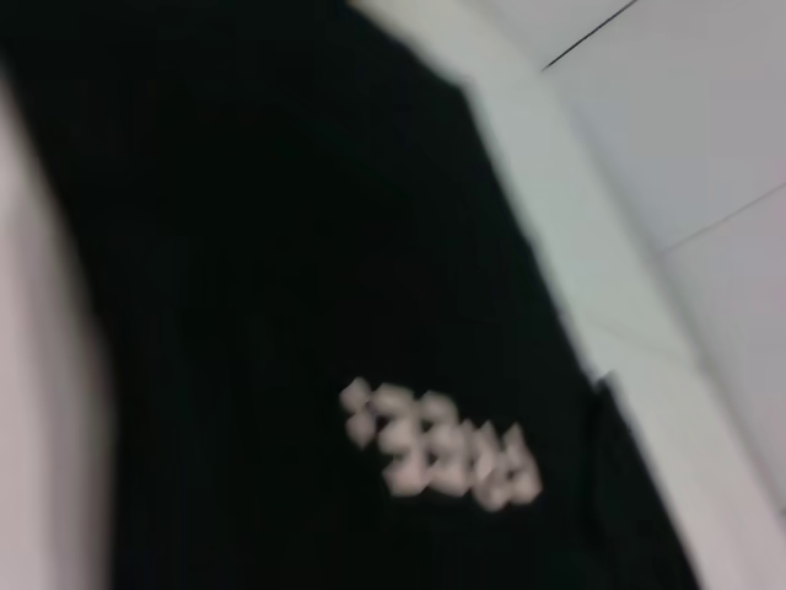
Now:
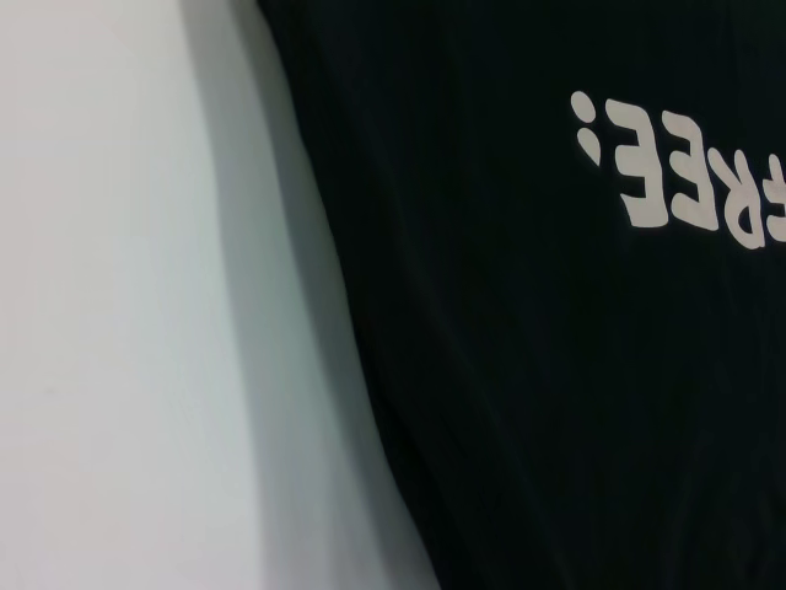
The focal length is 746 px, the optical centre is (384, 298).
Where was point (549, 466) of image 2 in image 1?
out of view
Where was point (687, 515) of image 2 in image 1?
out of view
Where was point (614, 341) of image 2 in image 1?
out of view
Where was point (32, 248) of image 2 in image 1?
out of view
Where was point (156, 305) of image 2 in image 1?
out of view
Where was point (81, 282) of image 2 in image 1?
out of view
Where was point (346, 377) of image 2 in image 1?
out of view
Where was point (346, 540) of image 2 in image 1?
out of view
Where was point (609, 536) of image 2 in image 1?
out of view
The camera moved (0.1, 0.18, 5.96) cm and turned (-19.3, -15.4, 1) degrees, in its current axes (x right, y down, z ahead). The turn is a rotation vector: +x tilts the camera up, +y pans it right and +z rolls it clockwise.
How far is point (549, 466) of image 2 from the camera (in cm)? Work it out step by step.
In image 1: out of view, so can't triangulate
Estimated depth ≈ 23.4 cm
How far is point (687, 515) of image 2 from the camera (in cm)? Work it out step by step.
In image 1: out of view, so can't triangulate
Estimated depth ≈ 26.9 cm
